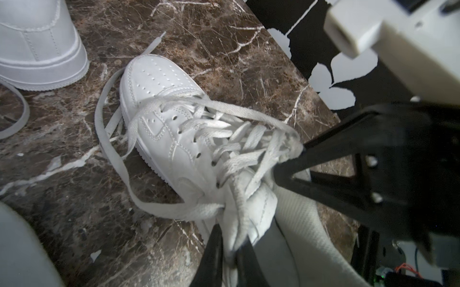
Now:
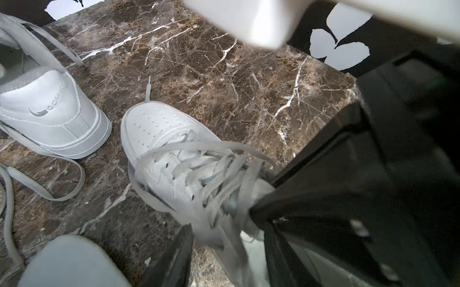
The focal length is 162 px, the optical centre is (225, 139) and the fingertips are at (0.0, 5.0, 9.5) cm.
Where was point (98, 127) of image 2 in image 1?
[72, 59]
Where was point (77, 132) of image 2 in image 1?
[40, 52]
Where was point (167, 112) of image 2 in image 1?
[180, 73]
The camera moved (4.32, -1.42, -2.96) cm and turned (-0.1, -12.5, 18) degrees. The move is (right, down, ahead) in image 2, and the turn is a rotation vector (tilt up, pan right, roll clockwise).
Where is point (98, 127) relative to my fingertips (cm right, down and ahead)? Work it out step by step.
Same point in image 1: (72, 59)
Lens distortion: small, but non-square pixels can throw off triangulation
Depth by eye ~ 21.2 cm
Right of the camera ~ -16.7 cm
Down from the camera ~ -1.4 cm
Offset = (right, down, depth) - fingertips = (-16.7, -1.4, 21.2) - (0.0, 5.0, 9.5) = (-16.7, -6.4, 11.7) cm
Between the fingers? no
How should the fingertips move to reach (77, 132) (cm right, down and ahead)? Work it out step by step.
Same point in image 1: (40, 52)
Lens distortion: small, but non-square pixels can throw off triangulation
Depth by eye ~ 18.9 cm
Right of the camera = (x - centre x) * depth / focal length = (77 - 225) * 18.9 / 162 = -17.3 cm
Down from the camera = (y - centre y) * depth / focal length = (132 - 139) * 18.9 / 162 = -0.8 cm
Offset = (right, down, depth) - fingertips = (-17.3, -0.8, 18.9) - (0.0, 5.0, 9.5) = (-17.3, -5.8, 9.4) cm
Between the fingers? no
